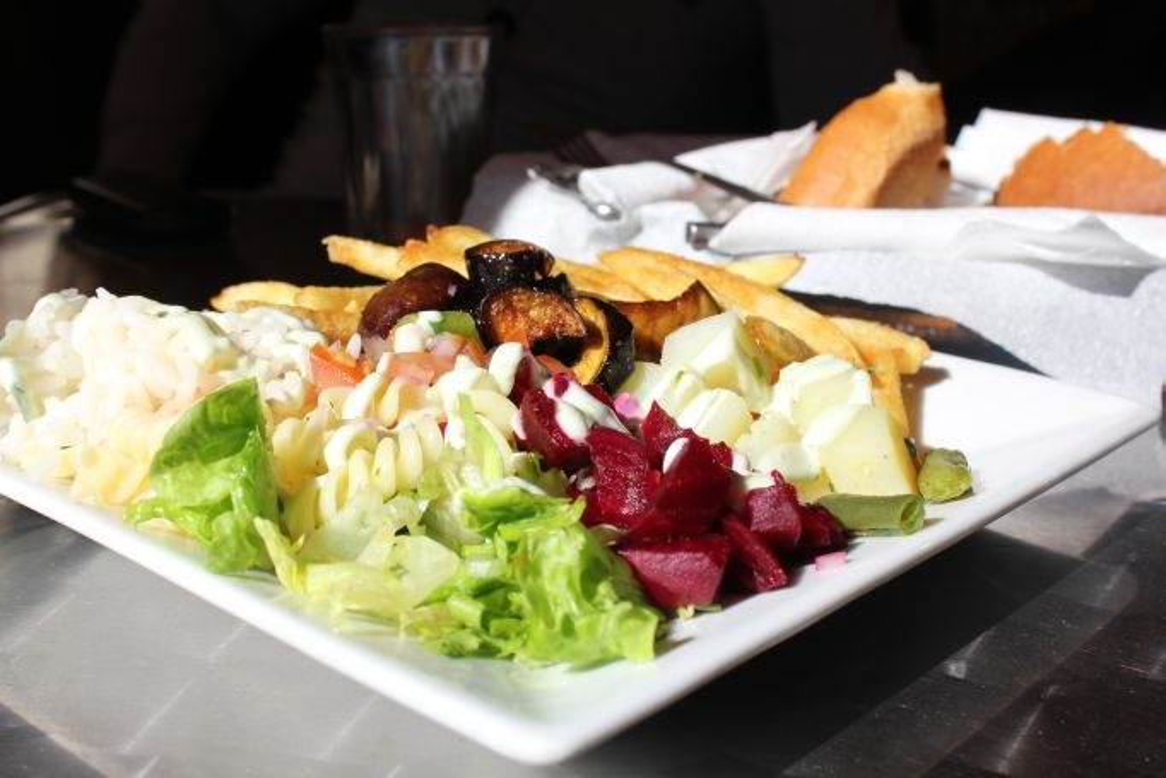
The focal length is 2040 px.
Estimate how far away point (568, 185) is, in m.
0.79
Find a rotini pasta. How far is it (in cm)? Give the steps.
Pixel: (361, 467)
Opposite edges: (284, 506), (440, 428)
Size in the image = sqrt((440 - 284)**2 + (506 - 428)**2) = 174 px
Physical size ~ 4.2 cm
Depth = focal length * physical size / size in the image = 2040 * 4.2 / 174 = 49.2 cm
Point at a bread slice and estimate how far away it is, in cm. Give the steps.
Pixel: (877, 153)
Opposite edges: (782, 200), (946, 115)
Size in the image = sqrt((946 - 782)**2 + (200 - 115)**2) = 185 px
Physical size ~ 6.9 cm
Depth = focal length * physical size / size in the image = 2040 * 6.9 / 185 = 76.1 cm
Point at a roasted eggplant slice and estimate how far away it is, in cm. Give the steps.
Pixel: (532, 322)
Opposite edges: (481, 306), (585, 337)
Size in the image = sqrt((585 - 481)**2 + (337 - 306)**2) = 109 px
Physical size ~ 3.0 cm
Depth = focal length * physical size / size in the image = 2040 * 3.0 / 109 = 56.1 cm
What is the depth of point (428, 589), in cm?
46.3
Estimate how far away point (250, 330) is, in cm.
55.2
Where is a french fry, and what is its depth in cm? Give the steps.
Pixel: (732, 296)
Opposite edges: (602, 252), (862, 361)
Size in the image = sqrt((862 - 602)**2 + (361 - 252)**2) = 282 px
Physical size ~ 8.6 cm
Depth = focal length * physical size / size in the image = 2040 * 8.6 / 282 = 62.2 cm
